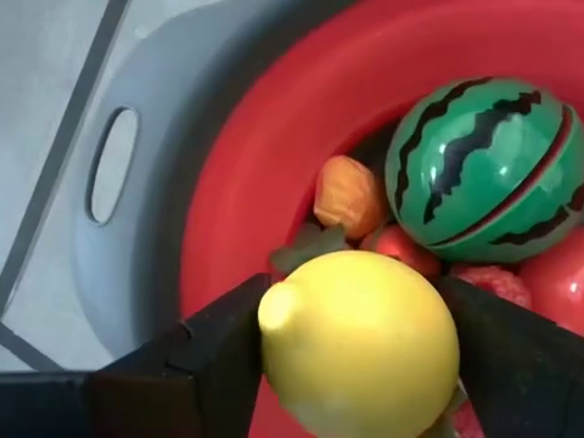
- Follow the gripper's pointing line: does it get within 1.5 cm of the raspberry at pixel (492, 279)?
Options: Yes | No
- No
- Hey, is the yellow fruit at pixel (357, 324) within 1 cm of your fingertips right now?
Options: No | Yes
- No
